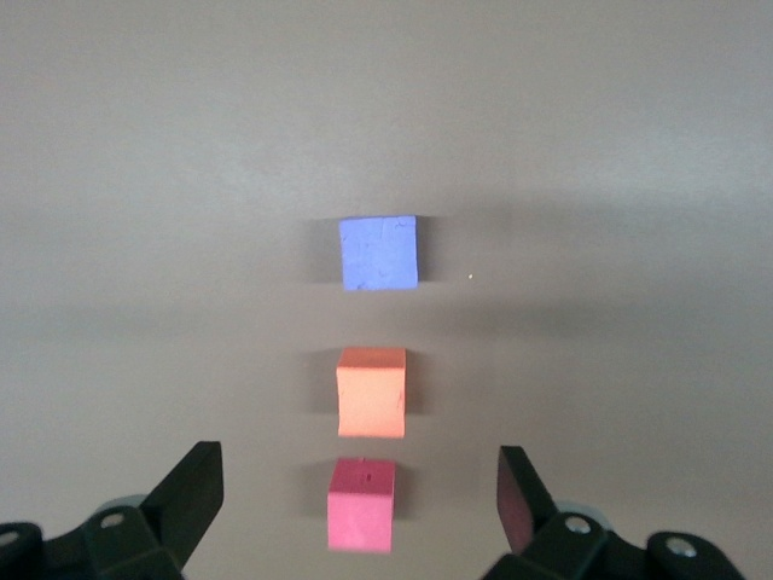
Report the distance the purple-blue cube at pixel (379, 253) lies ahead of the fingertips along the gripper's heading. 22.7 cm along the approach axis.
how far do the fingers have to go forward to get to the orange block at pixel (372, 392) 24.0 cm in the pointing direction.
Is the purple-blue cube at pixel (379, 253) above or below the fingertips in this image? In the image, the purple-blue cube at pixel (379, 253) is above the fingertips.
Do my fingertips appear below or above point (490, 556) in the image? The fingertips appear above point (490, 556) in the image.
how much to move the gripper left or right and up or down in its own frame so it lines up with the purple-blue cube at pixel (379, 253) It's 0.1 cm to the right and 7.7 cm up in the gripper's frame.
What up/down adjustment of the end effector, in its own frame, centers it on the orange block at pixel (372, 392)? The TCP, moving up or down in the tool frame to center on the orange block at pixel (372, 392), needs to go 4.3 cm down.
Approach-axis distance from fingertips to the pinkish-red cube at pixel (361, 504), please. That'd be 25.3 cm.
